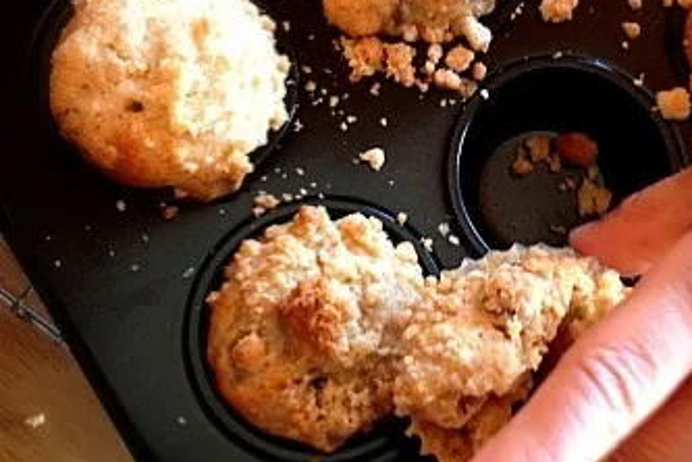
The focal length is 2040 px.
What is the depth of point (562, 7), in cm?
57.8
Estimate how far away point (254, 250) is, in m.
0.54
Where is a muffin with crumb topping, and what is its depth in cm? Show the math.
Location: (312, 325)
Edges: (277, 435), (352, 215)
Size in the image = sqrt((352 - 277)^2 + (435 - 215)^2) = 232 px
Actual size ≈ 6.1 cm
Depth = focal length * actual size / size in the image = 2040 * 6.1 / 232 = 53.6 cm
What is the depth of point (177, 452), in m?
0.52
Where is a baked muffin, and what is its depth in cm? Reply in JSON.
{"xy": [169, 69], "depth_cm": 54.1}
